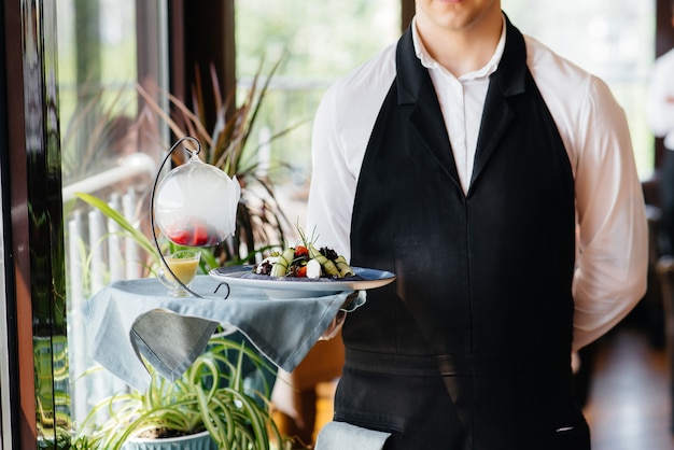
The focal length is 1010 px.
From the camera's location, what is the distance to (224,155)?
2.84 meters

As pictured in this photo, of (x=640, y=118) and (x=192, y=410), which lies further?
(x=640, y=118)

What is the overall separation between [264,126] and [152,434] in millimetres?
4916

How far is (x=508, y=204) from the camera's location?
175cm

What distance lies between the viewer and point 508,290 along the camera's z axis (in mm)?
1769

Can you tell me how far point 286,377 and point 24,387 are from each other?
4.24ft

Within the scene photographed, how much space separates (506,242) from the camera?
69.1 inches

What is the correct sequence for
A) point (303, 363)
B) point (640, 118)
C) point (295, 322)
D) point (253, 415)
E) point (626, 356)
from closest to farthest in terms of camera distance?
point (295, 322), point (253, 415), point (303, 363), point (626, 356), point (640, 118)

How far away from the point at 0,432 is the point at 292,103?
535 centimetres

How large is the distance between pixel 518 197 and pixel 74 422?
52.0 inches

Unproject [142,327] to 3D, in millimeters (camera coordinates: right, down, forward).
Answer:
(-293, 155, 1523)

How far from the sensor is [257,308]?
146 centimetres

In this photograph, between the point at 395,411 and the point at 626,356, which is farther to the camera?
the point at 626,356

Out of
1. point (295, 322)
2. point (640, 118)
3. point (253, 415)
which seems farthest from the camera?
point (640, 118)

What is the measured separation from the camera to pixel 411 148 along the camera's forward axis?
179 centimetres

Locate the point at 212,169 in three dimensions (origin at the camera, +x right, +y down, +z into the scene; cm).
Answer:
(-20, -9, 162)

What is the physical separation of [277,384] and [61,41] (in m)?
1.19

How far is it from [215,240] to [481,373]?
0.53m

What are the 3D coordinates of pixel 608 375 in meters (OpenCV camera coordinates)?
(1.29, 0.71, 4.79)

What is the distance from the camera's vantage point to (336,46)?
9266 millimetres

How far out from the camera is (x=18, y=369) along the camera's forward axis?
70.0 inches

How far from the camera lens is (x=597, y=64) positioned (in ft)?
22.3
